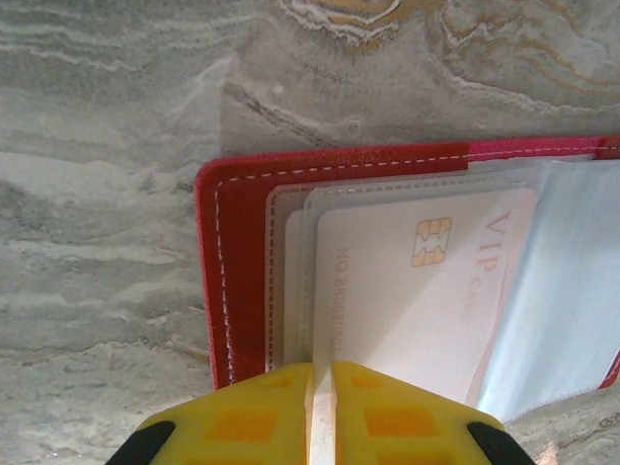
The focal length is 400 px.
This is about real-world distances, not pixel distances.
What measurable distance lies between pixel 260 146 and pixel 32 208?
39 mm

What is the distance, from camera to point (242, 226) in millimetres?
72

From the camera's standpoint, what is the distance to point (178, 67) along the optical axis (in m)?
0.064

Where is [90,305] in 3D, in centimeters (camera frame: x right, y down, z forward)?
(-4.2, 1.4, 7.5)

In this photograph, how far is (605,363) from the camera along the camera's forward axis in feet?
0.505

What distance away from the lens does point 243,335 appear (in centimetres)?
8.2

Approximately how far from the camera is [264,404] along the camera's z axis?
0.229ft

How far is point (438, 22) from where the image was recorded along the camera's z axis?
0.249ft

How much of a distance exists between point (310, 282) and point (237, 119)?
0.113 feet

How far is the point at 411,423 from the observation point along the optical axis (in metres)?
0.068

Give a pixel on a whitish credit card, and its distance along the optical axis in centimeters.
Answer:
[411,295], 9.1 centimeters

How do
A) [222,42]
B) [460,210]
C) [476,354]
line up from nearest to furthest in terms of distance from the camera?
[222,42], [460,210], [476,354]

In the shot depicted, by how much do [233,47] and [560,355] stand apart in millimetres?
140

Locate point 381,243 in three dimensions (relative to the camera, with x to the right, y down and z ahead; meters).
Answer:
(0.015, 0.002, 0.083)

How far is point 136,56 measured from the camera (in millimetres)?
61

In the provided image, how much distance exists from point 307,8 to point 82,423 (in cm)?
9.5

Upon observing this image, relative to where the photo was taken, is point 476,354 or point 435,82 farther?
point 476,354

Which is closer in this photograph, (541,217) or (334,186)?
(334,186)
